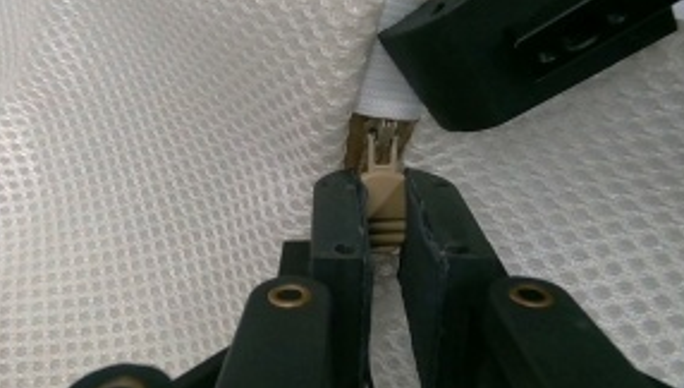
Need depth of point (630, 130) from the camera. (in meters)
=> 0.099 m
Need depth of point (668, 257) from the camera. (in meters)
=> 0.103 m
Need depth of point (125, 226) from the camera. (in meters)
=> 0.144 m
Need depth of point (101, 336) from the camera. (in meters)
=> 0.128 m
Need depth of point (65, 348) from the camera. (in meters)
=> 0.126 m
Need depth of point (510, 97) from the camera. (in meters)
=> 0.083 m
